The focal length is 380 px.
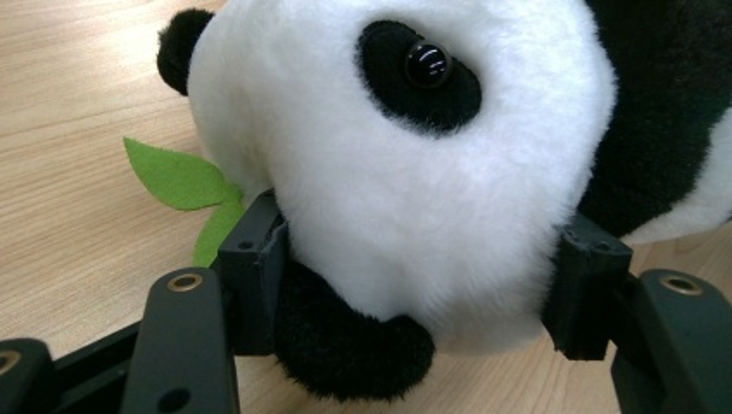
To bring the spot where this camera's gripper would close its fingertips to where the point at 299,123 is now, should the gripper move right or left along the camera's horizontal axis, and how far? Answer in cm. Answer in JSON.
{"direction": "left", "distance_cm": 2.2}

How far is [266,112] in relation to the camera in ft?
0.239

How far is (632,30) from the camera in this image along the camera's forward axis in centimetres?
7.0

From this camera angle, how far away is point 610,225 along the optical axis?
8.2 centimetres

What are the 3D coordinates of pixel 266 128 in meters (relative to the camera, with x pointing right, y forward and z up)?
(-0.020, 0.075, 0.016)

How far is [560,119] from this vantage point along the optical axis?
0.066m

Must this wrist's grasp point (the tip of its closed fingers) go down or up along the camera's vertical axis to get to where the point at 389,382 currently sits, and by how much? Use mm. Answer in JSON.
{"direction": "down", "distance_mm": 33}

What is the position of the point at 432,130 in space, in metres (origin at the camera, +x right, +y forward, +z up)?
(0.011, 0.064, 0.013)

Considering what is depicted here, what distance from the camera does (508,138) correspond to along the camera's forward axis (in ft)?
0.212

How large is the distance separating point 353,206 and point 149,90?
153 mm

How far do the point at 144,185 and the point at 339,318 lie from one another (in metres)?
0.113

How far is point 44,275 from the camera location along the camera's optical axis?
0.123m

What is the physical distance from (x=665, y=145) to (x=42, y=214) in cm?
18.5

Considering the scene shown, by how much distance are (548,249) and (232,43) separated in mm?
75

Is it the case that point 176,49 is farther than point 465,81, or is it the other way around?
point 176,49

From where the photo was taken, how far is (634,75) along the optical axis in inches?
2.80

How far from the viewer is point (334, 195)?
0.069 m

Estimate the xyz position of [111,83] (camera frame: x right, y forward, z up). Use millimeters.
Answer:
(-116, 169, 56)

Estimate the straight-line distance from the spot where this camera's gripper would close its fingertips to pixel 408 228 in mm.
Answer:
44

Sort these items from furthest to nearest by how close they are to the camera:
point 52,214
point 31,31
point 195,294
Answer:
point 31,31 > point 52,214 > point 195,294

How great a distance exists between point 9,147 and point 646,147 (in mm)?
204

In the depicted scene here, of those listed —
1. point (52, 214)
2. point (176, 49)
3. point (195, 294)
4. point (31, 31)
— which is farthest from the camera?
point (31, 31)

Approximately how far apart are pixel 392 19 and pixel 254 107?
0.032 metres

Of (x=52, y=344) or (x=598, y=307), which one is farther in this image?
(x=52, y=344)

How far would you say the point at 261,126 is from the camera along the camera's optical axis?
76mm

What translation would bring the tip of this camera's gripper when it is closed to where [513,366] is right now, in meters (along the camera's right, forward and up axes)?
(0.048, 0.035, -0.061)

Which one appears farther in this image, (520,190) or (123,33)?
(123,33)
